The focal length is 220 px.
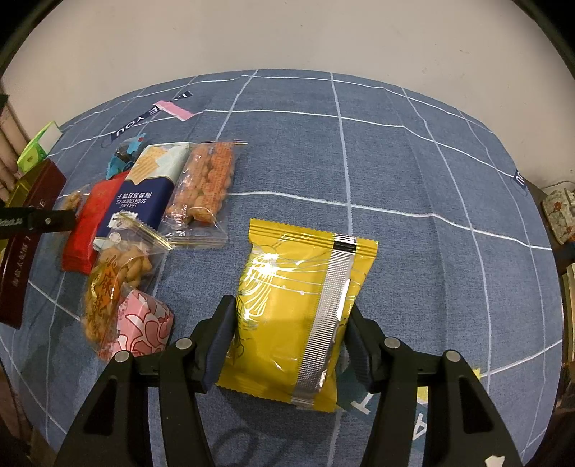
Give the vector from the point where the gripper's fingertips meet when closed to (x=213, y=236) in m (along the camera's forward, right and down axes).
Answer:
(0.009, -0.048, -0.042)

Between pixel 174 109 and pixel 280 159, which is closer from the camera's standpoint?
pixel 280 159

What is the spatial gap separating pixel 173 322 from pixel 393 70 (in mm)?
446

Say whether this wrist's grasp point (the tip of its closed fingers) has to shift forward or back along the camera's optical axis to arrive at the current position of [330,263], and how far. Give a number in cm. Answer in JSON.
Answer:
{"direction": "back", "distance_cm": 1.8}

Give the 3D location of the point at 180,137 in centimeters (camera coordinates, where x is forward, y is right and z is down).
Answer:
(20.3, -11.6, -11.7)

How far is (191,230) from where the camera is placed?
136 mm

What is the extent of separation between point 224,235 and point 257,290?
0.169 ft

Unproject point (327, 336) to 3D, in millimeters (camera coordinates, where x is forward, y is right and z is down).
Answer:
(95, 19, 43)

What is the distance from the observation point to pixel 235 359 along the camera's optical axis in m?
0.096

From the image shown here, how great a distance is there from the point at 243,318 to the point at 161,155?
164mm

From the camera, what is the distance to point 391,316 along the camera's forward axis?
0.394 feet

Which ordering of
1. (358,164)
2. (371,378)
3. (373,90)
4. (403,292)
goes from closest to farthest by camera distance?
(371,378), (403,292), (358,164), (373,90)

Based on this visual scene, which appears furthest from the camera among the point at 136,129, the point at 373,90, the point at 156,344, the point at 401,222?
the point at 373,90

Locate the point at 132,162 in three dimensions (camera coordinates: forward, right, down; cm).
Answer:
(18.7, -16.8, -8.8)

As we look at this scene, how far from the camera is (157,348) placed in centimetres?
10.0

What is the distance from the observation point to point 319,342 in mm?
94

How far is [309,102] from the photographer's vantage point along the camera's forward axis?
230mm

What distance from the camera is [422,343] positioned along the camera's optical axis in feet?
0.363

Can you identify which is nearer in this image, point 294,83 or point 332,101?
point 332,101

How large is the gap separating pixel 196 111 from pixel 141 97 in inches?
8.06

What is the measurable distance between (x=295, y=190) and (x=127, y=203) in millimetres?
136

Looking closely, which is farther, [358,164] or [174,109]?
[174,109]

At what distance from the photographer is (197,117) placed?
221 mm

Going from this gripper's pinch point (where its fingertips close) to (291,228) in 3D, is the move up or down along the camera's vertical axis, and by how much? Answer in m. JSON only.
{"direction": "up", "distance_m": 0.045}

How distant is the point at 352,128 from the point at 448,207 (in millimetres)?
126

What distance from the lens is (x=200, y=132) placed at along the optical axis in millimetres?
204

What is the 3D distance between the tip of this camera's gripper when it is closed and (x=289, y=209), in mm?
66
